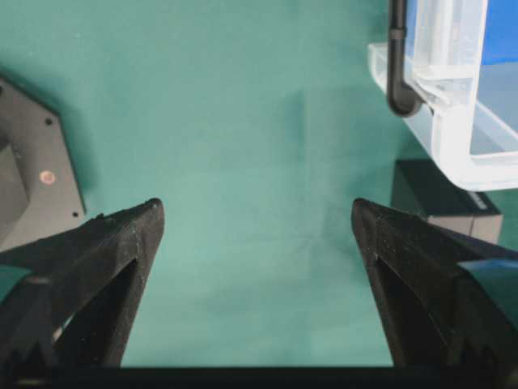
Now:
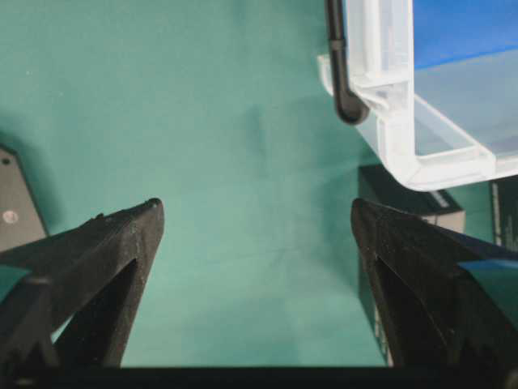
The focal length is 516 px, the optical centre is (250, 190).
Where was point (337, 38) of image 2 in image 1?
[399, 27]
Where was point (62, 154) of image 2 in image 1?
[103, 119]
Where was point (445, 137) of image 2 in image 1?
[497, 139]
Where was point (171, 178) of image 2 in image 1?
[207, 154]
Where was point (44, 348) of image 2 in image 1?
on the gripper
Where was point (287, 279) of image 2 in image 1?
[311, 265]
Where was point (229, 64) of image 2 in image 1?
[279, 44]
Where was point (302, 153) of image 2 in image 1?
[341, 141]
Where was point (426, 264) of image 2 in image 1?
on the gripper
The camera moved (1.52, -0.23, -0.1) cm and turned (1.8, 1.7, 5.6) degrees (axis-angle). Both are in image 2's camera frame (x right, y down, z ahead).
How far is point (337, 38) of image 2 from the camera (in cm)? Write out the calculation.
Match in image 1: (399, 27)
Lens distortion: small
Without the rotation = (399, 27) rotated by (-1.8, -1.7, -5.6) degrees = (366, 33)
Parallax in x = 366 - 337 = 29 px
Pixels from centre = 366 - 250 = 116 px
Depth = (focal length × move right - pixels from centre × move ahead) / parallax = (516 × 1.52 - 116 × (-0.1)) / 29 = (784.32 - (-11.6)) / 29 = 795.92 / 29 = 27.4 cm
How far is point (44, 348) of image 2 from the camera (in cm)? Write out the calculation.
Match in image 1: it moves with the camera, so can't triangulate
Estimated depth ≈ 9.4 cm
